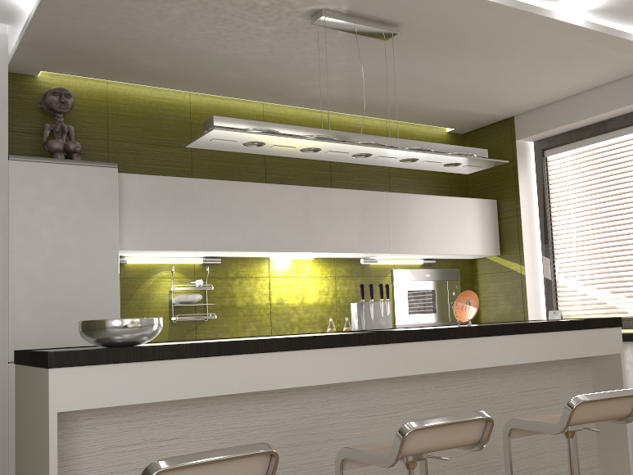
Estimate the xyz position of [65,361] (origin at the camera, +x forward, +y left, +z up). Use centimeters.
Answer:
(241, 82, -40)

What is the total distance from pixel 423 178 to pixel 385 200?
2.51ft

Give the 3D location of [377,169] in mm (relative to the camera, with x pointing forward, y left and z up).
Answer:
(5431, -455, 506)

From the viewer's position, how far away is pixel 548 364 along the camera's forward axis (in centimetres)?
385

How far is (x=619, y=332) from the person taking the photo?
387cm

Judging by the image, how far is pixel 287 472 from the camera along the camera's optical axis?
2.99 metres

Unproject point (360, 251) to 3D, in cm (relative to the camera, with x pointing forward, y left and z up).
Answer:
(486, -30, -9)

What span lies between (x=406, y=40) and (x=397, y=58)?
27 cm

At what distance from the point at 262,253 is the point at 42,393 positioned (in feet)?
7.33

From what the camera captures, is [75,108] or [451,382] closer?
[451,382]

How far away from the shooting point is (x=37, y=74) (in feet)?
13.9

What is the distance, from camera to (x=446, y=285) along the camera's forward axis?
5626mm

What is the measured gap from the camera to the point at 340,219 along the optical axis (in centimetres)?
481

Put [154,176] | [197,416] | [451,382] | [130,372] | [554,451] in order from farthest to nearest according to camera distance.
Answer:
[154,176], [554,451], [451,382], [197,416], [130,372]

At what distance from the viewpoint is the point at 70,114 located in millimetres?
4339

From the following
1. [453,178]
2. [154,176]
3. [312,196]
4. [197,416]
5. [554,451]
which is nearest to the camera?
[197,416]

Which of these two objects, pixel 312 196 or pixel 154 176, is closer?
pixel 154 176

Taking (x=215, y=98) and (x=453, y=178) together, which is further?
(x=453, y=178)

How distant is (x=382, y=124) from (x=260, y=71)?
1.46 meters

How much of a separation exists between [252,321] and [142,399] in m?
2.24

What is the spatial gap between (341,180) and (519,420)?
2.64 metres

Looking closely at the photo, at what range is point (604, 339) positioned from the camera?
12.5 feet

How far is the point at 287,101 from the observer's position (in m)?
4.91
